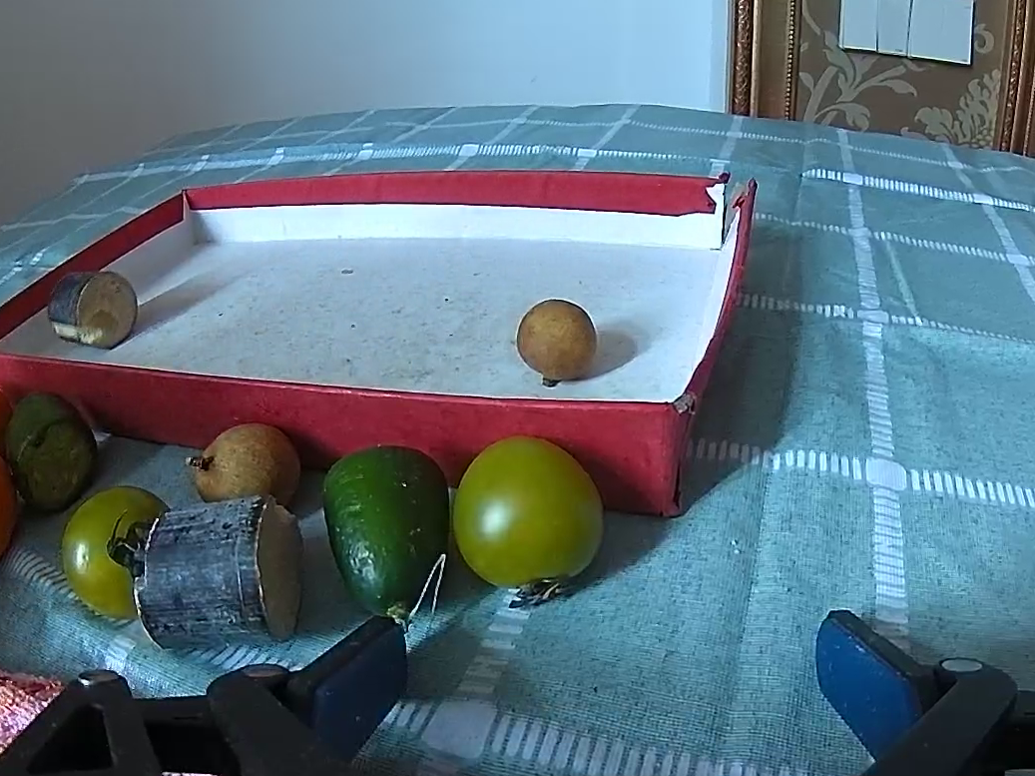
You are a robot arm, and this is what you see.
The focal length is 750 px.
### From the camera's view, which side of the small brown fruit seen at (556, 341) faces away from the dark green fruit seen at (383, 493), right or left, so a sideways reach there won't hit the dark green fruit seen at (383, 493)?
right

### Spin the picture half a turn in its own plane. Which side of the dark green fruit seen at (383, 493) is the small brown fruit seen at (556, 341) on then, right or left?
left

